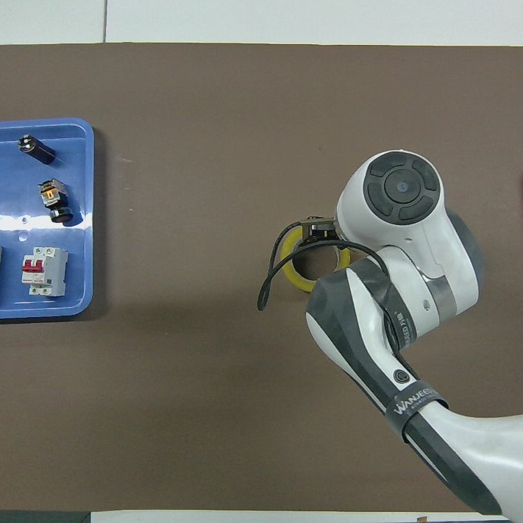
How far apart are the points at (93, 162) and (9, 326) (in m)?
0.306
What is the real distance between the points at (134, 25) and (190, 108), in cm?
19.1
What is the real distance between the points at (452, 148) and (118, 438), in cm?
74.1
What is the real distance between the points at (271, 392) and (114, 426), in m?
0.260
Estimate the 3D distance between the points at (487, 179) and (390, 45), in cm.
29.2
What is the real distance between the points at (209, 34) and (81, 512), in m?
0.833
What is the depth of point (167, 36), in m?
0.898
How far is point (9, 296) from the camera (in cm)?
85.1
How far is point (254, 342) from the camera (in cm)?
84.4
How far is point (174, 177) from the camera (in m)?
0.876
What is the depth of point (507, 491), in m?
0.365
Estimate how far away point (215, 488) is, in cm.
81.6
